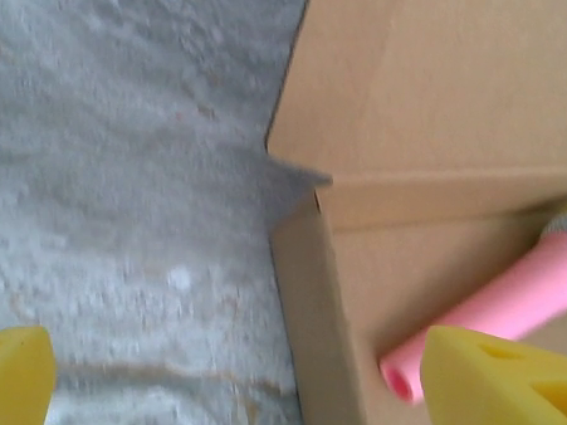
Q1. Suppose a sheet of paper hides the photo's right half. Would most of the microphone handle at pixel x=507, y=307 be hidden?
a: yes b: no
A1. a

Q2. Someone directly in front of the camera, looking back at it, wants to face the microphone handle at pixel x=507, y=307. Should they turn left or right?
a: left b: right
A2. a

